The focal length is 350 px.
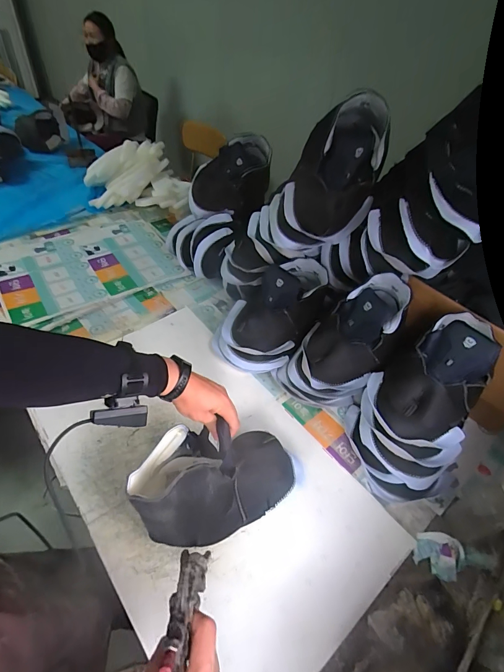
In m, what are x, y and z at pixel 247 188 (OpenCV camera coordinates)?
(-0.013, -0.476, 1.117)

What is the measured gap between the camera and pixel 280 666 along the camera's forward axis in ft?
1.72

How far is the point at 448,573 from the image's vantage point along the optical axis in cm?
60.9

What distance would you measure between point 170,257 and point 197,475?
2.886 feet

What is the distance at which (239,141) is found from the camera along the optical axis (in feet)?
3.55

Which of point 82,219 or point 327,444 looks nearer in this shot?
point 327,444

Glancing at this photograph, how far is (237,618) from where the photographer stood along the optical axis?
0.56m

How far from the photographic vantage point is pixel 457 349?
650 mm

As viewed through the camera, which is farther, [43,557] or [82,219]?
[82,219]

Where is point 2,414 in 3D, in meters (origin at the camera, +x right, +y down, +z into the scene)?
(-1.091, 0.346, 1.517)

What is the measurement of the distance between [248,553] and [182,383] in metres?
0.35

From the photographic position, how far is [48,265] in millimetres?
1153

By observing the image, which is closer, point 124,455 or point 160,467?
point 160,467

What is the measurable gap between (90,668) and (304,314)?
79.0 centimetres

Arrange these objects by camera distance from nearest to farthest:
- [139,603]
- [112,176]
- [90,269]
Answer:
[139,603]
[90,269]
[112,176]

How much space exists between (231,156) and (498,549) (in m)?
1.20

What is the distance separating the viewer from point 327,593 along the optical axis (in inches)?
23.15

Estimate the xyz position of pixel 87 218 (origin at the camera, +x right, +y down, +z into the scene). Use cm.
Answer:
(-66.0, -47.3, 139.0)

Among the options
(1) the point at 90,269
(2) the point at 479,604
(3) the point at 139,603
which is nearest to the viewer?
(3) the point at 139,603

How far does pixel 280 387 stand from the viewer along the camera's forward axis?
34.77 inches

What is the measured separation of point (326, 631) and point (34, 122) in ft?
7.69

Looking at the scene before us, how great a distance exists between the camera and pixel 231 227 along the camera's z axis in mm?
1141

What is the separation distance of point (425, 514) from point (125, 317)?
2.959ft
